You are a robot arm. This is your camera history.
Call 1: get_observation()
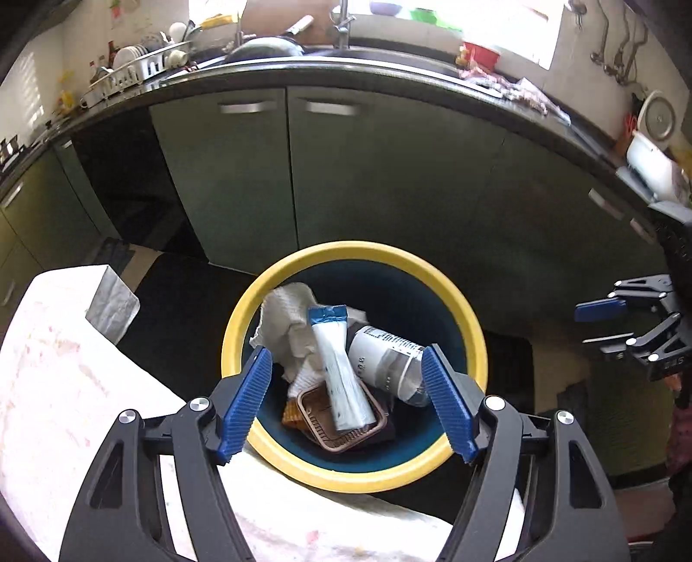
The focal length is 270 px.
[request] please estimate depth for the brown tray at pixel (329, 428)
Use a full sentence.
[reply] Looking through the camera, the brown tray at pixel (329, 428) is about 22.4 cm away.
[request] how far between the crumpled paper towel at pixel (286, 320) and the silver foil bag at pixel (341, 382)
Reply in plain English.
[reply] Straight-line distance, the crumpled paper towel at pixel (286, 320) to the silver foil bag at pixel (341, 382): 8.2 cm.
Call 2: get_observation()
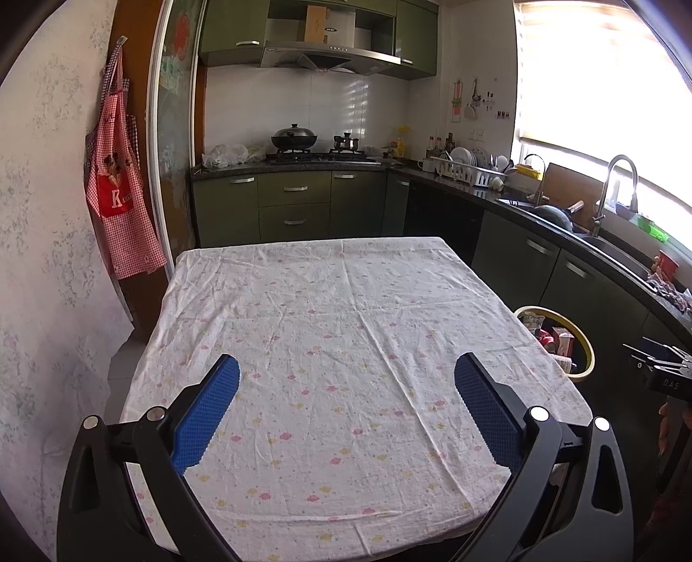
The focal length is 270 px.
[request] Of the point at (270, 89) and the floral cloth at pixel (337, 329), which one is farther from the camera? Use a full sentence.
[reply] Of the pair the floral cloth at pixel (337, 329) and the point at (270, 89), the one farther out is the point at (270, 89).
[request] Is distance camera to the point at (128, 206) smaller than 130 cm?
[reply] Yes.
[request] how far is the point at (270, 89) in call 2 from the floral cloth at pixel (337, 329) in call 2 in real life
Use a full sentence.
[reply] Measured in 3D, the distance from the floral cloth at pixel (337, 329) in call 2 to the point at (270, 89) in call 2 is 202.2 cm.
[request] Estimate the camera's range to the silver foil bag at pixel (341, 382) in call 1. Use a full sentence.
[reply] Looking through the camera, the silver foil bag at pixel (341, 382) in call 1 is about 22.5 cm away.
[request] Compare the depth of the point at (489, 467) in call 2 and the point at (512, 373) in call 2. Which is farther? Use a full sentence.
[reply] When the point at (489, 467) in call 2 and the point at (512, 373) in call 2 are compared by camera distance, the farther is the point at (512, 373) in call 2.
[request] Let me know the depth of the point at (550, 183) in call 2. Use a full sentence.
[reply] The distance between the lens and the point at (550, 183) in call 2 is 102.6 cm.
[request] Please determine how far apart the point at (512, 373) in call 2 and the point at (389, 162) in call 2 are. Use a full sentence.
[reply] distance from the point at (512, 373) in call 2 to the point at (389, 162) in call 2 is roughly 178.9 cm
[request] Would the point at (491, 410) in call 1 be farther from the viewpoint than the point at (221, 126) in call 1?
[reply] No.
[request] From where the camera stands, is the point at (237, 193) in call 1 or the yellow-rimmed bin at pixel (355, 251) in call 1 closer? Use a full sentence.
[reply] When the point at (237, 193) in call 1 and the yellow-rimmed bin at pixel (355, 251) in call 1 are compared by distance to the camera, the closer is the yellow-rimmed bin at pixel (355, 251) in call 1.
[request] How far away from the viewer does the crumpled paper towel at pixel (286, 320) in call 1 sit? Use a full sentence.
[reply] Measured from the camera, the crumpled paper towel at pixel (286, 320) in call 1 is 25.7 cm away.
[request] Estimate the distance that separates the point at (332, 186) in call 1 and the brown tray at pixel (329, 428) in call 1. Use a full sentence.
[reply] The distance from the point at (332, 186) in call 1 to the brown tray at pixel (329, 428) in call 1 is 47.9 cm.
